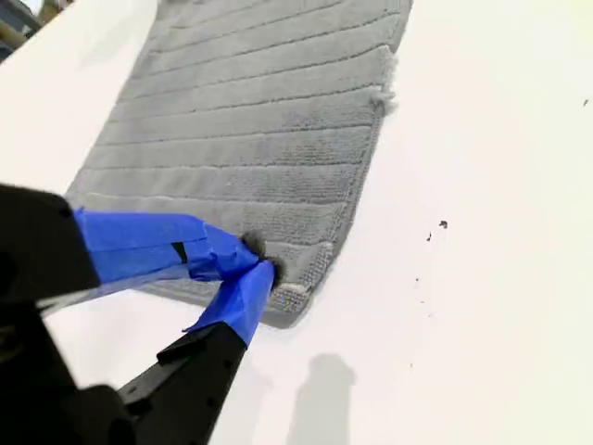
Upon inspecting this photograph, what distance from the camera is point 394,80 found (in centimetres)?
24.7

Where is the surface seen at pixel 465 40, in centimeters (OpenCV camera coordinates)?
(9.1, -9.9, 23.0)

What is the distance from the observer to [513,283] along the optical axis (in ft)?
0.554

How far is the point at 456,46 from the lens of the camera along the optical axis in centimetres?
23.2

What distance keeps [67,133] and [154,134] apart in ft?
0.595

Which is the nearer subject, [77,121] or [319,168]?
[319,168]

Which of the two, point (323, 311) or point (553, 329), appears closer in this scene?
point (553, 329)

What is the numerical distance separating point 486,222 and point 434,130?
0.060m

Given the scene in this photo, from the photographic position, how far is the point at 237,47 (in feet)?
1.177

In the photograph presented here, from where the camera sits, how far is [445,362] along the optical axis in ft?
0.565

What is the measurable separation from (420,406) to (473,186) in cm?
9.9

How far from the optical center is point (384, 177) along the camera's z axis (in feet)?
0.735

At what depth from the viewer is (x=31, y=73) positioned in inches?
26.40

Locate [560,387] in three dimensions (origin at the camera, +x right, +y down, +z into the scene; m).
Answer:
(0.092, 0.058, 0.148)

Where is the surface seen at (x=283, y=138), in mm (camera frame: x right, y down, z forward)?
(-11, -56, 278)

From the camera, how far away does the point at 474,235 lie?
18.5cm

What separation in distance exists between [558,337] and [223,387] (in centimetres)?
12.7

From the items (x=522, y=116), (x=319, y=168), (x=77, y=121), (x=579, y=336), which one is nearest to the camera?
(x=579, y=336)

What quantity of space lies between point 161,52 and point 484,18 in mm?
330

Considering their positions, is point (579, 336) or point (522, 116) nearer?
point (579, 336)

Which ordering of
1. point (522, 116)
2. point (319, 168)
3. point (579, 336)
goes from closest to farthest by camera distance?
point (579, 336), point (522, 116), point (319, 168)

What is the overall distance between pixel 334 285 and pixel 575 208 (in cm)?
11.0

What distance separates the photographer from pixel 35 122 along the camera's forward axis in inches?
22.21
